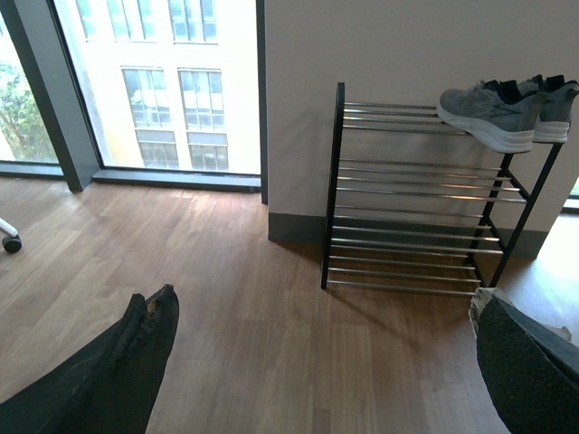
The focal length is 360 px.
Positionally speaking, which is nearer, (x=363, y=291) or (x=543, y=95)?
(x=543, y=95)

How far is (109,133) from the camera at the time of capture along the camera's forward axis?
153.9cm

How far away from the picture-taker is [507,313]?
85 mm

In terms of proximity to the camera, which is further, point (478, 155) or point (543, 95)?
point (478, 155)

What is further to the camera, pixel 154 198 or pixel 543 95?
pixel 154 198

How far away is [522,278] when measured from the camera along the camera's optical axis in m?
1.025

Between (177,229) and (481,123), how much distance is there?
981 mm

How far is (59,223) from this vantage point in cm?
129.2

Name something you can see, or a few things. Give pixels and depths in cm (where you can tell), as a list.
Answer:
- shoe rack (415,194)
- sneakers (506,108): 60.9 cm
- white chair caster (7,240)

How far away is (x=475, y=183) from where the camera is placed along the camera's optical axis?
1021mm

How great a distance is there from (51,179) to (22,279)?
73.2 cm

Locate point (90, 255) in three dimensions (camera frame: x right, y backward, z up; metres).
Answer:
(-0.631, -1.137, -0.108)

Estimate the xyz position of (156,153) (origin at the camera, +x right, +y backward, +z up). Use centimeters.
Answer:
(-57.5, -156.7, 29.7)

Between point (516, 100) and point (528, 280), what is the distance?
627mm

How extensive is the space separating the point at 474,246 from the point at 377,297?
1.326ft

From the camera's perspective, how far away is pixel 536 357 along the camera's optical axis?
0.075 meters

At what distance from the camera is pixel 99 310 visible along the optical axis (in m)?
0.937

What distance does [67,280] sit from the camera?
3.396ft
